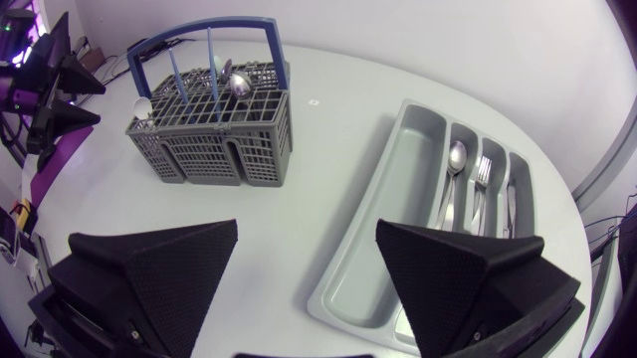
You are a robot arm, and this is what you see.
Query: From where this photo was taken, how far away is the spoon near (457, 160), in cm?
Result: 31.9 centimetres.
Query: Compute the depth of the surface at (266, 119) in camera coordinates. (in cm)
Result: Roughly 23.6 centimetres from the viewpoint.
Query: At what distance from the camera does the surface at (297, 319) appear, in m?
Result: Close to 0.208 metres.
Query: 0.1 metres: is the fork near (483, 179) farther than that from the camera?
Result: yep
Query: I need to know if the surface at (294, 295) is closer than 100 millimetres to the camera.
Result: nope
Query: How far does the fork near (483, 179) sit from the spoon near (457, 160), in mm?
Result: Close to 63 millimetres.
